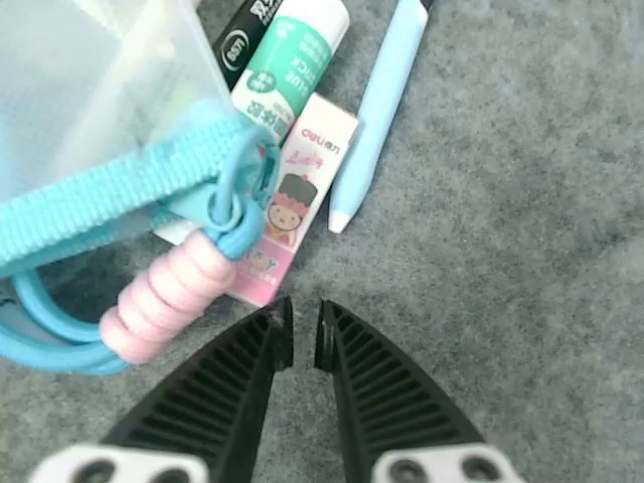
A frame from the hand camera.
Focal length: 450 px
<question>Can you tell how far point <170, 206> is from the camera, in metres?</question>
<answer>0.096 metres</answer>
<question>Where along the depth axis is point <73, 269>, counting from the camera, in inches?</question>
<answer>5.0 inches</answer>
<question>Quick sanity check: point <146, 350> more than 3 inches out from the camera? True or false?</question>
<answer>True</answer>
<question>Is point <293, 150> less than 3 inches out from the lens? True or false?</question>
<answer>False</answer>
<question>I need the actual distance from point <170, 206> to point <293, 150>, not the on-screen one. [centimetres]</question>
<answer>4.0 centimetres</answer>
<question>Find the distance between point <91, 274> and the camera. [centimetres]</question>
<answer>12.9 centimetres</answer>
